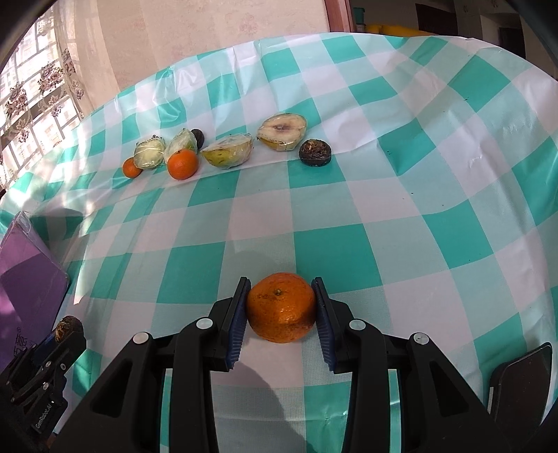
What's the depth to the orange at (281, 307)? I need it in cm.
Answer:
9.3 cm
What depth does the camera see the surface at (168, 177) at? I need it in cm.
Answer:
28.3 cm
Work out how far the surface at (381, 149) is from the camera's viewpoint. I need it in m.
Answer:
0.209 m
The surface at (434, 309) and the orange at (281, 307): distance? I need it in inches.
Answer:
4.0 in
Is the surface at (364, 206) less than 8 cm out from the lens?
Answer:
No
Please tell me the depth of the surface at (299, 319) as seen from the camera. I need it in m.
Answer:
0.093 m
